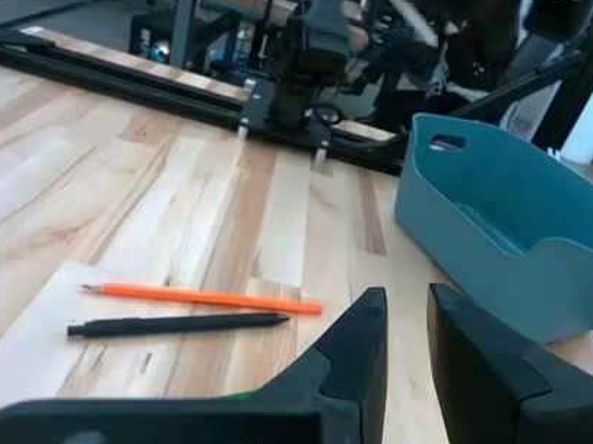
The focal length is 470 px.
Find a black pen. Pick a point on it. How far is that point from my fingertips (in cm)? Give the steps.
Where the fingertips would meet: at (405, 306), depth ≈ 11.0 cm
Black pen: at (183, 323), depth ≈ 32.4 cm
Forward = object depth − fingertip depth = 32.4 − 11.0 = 21.4 cm
Right of the fingertips ≈ -13.2 cm
Down from the fingertips ≈ 5.0 cm
Straight-line distance = √(forward² + right² + down²) = √(21.4² + (-13.2)² + 5.0²) = 25.6 cm
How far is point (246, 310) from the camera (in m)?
0.363
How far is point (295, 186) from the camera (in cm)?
56.3
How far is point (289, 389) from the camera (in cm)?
6.1
